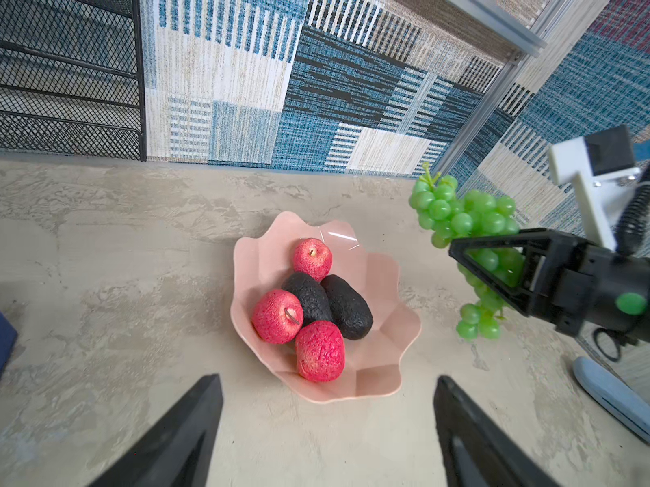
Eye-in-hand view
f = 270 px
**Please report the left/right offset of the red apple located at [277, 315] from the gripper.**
That's 47 mm left.

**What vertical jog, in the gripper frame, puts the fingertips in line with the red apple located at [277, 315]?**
The up/down offset of the red apple located at [277, 315] from the tool axis, in the end effector's frame, is 104 mm down.

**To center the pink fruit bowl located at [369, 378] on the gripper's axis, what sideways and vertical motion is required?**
The gripper should go 51 mm right and 184 mm down.

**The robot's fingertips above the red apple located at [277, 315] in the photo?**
No.

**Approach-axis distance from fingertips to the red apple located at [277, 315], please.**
I'd say 153 mm.

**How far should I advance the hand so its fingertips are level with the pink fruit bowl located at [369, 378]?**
About 145 mm, forward only.

